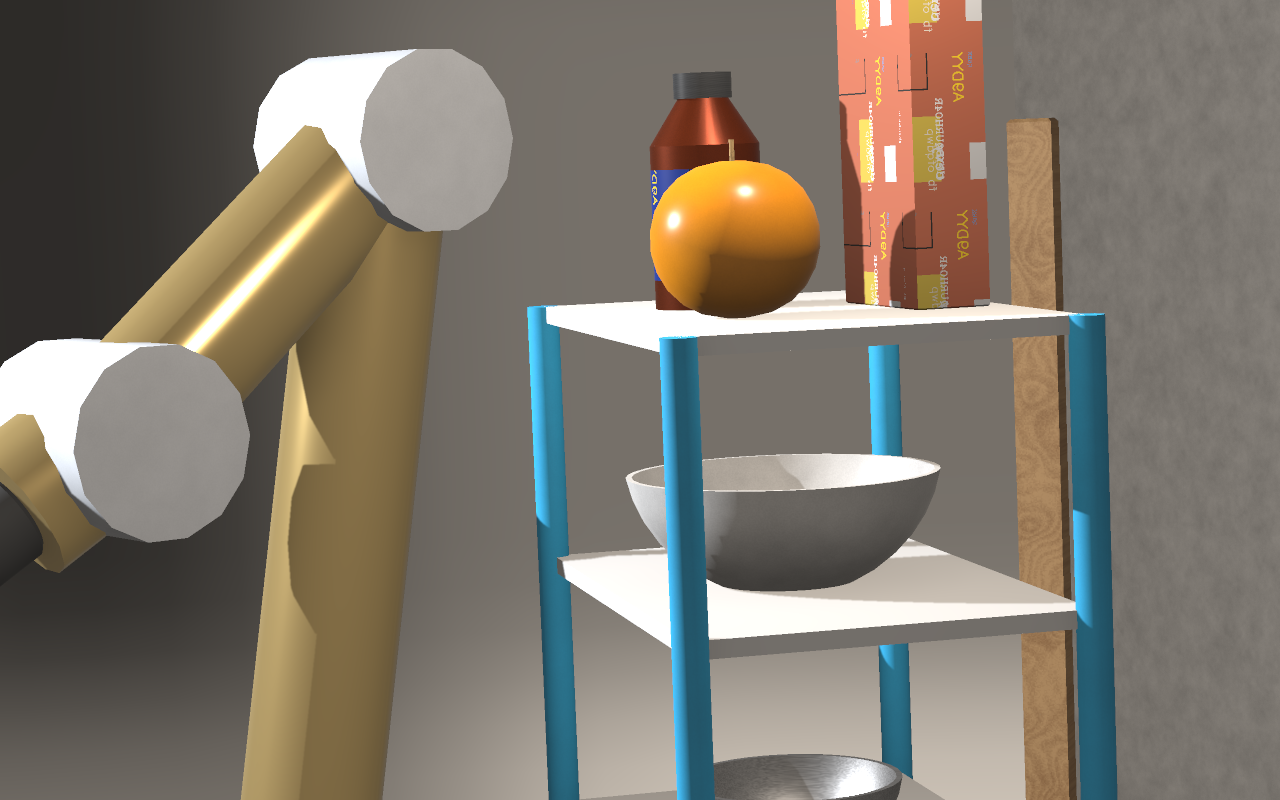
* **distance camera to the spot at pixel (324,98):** 5.6ft.
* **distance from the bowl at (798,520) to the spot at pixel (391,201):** 1.4ft.
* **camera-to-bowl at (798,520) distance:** 4.5ft.
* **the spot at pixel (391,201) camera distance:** 5.5ft.
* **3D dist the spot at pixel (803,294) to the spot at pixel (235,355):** 1.1ft.
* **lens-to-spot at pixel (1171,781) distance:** 20.8ft.
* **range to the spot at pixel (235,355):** 5.3ft.
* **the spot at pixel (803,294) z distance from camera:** 5.2ft.
